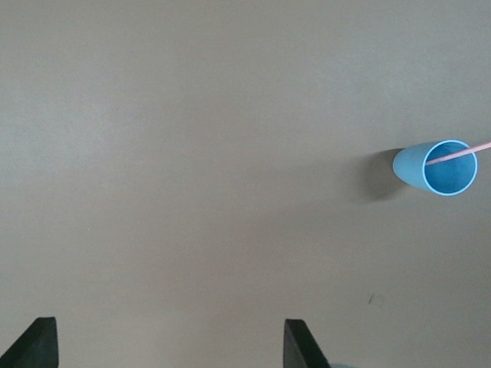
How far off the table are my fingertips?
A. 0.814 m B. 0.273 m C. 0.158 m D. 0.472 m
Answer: D
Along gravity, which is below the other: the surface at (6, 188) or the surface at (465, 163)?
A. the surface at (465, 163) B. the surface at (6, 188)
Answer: B
